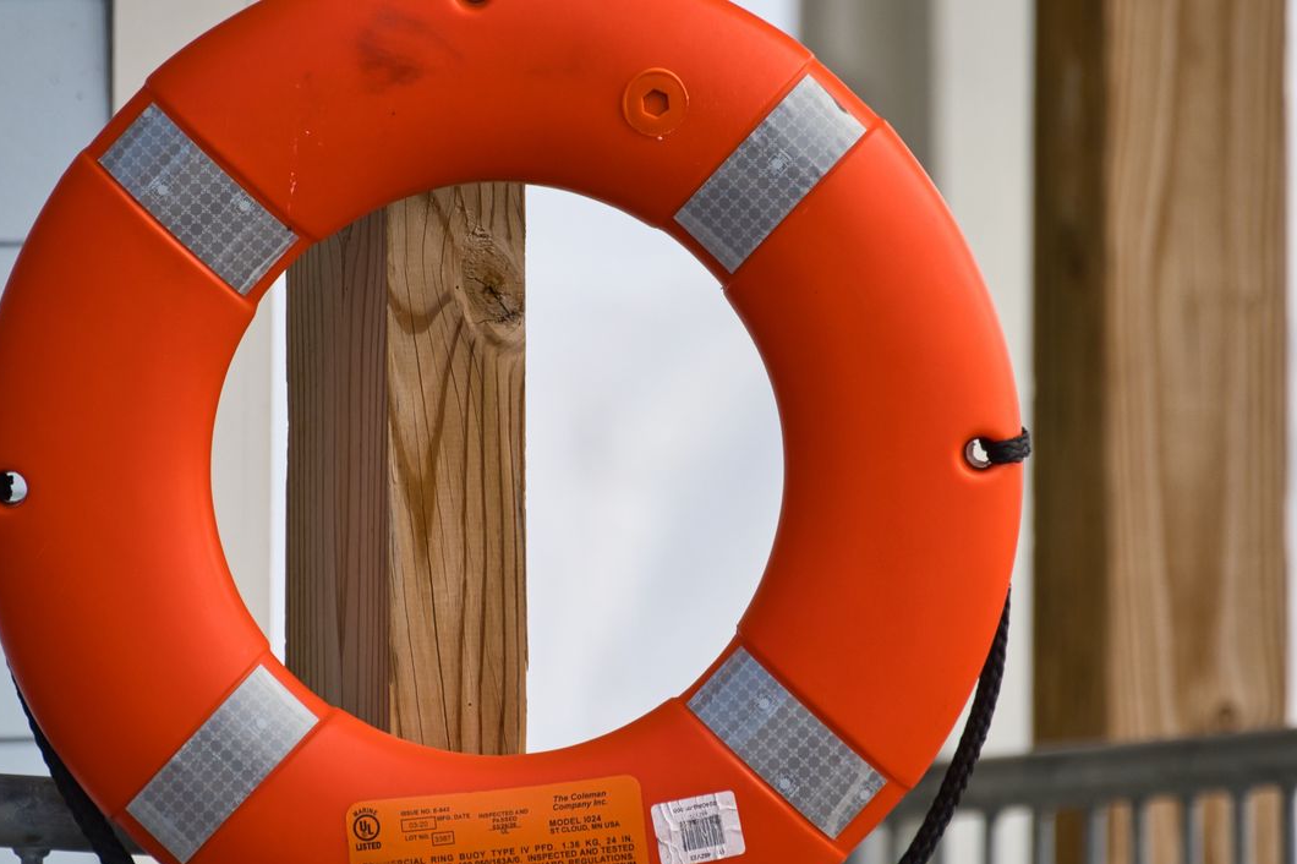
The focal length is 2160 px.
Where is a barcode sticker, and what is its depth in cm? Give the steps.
Position in the image: (698, 830)
Edge pixels: (655, 836), (742, 821)
Apparent size = √((742 - 655)² + (836 - 821)²) = 88 px
Actual size ≈ 5.1 cm
Distance from the camera = focal length × actual size / apparent size = 2160 × 5.1 / 88 = 125.2 cm
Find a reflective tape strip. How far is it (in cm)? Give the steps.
Position in the image: (786, 743)
Edge pixels: (710, 676), (859, 810)
Apparent size = √((859 - 710)² + (810 - 676)²) = 200 px
Actual size ≈ 11.9 cm
Distance from the camera = focal length × actual size / apparent size = 2160 × 11.9 / 200 = 128.5 cm
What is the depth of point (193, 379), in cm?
127.3
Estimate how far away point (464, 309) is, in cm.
135.7
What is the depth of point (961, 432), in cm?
127.4
